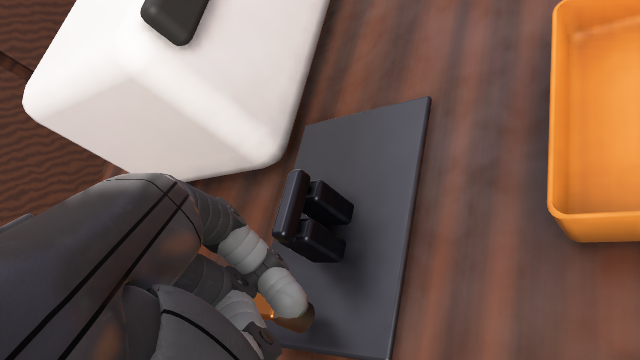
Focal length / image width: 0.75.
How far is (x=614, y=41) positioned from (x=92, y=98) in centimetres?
38.2

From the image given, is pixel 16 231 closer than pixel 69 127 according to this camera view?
Yes

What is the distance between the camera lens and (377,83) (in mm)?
426

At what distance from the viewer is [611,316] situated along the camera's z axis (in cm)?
23.5

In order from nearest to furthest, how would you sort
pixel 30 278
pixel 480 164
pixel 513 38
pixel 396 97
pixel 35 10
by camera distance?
pixel 30 278 < pixel 480 164 < pixel 513 38 < pixel 396 97 < pixel 35 10

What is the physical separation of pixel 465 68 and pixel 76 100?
1.048ft

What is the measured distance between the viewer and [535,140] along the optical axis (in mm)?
304

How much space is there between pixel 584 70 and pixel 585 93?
0.018 meters

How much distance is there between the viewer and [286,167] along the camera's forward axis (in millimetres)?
450

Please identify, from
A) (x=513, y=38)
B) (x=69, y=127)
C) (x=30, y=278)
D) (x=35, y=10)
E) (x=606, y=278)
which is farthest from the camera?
(x=35, y=10)

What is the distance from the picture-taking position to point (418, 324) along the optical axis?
0.295 meters

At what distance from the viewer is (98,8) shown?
0.420m

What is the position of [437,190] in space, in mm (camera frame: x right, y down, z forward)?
(81, 7, 333)

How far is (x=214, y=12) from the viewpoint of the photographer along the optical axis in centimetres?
39.1

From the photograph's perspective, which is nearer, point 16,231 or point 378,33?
point 16,231

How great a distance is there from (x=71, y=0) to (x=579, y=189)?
184.6 cm

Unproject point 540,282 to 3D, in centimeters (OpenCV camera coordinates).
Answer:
(12.0, 5.6, 26.2)

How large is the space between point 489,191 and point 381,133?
106 millimetres

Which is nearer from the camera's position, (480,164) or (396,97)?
(480,164)

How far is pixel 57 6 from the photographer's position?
164.2 centimetres

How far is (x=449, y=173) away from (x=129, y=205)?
0.896ft

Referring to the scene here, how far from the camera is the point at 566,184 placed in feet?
0.881

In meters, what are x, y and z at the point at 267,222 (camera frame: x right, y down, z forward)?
(-0.047, 0.038, 0.429)
